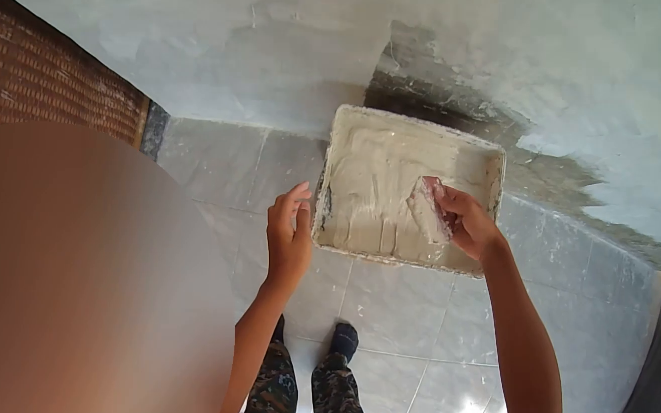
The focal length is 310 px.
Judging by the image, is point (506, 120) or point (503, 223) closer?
point (506, 120)

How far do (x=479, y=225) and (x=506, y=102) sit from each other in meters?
0.27

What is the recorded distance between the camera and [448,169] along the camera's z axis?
0.62 m

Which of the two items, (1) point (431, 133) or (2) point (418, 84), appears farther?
(1) point (431, 133)

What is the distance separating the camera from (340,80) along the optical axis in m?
0.61

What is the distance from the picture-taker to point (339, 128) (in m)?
0.59

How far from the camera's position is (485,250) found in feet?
1.30

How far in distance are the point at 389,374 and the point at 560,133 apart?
99.4cm

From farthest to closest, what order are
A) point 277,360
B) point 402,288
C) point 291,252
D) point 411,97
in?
point 402,288, point 277,360, point 411,97, point 291,252

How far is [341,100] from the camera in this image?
71.6cm

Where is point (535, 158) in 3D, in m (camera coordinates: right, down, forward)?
(0.517, -0.138, 0.648)

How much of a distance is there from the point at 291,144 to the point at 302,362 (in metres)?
0.81

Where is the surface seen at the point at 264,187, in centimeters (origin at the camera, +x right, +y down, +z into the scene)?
(-23.0, -6.7, 105.4)

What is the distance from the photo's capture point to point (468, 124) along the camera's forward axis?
0.64 meters

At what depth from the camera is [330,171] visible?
575 mm

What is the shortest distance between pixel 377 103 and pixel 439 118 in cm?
14.4

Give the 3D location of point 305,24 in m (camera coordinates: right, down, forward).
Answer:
(-0.037, -0.294, 0.428)

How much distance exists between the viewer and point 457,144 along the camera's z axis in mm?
601

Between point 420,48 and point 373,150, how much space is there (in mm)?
225

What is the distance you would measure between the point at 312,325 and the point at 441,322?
49.6cm

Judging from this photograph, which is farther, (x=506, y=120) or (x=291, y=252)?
(x=506, y=120)

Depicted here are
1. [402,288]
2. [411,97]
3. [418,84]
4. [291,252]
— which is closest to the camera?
[291,252]

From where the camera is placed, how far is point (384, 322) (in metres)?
1.05
